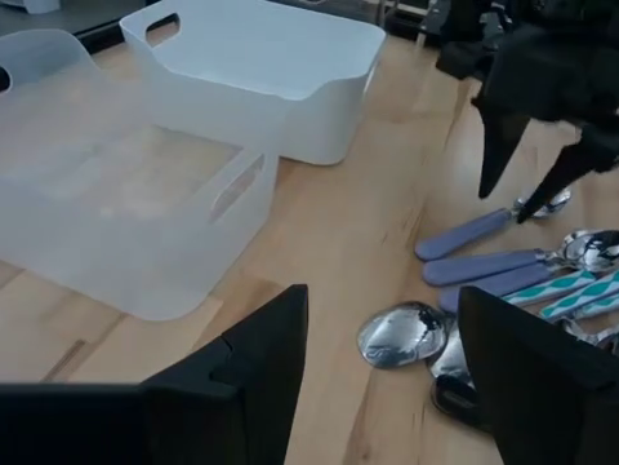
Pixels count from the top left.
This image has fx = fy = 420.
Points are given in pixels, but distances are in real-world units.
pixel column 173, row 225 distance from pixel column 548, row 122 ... 0.201m
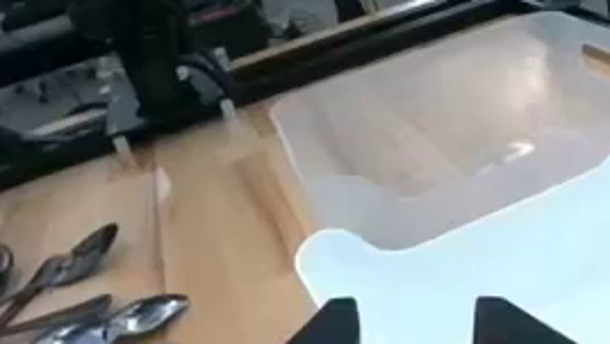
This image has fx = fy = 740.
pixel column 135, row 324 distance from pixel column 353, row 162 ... 0.204m
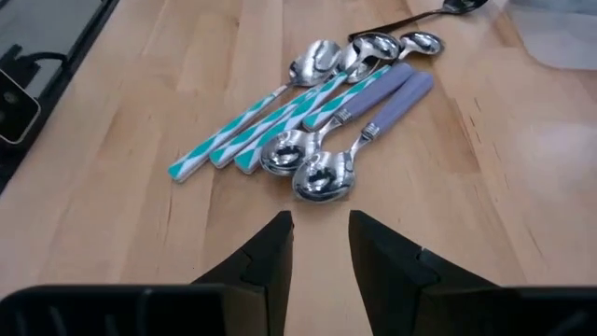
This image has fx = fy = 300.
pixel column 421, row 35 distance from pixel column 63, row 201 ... 0.324m
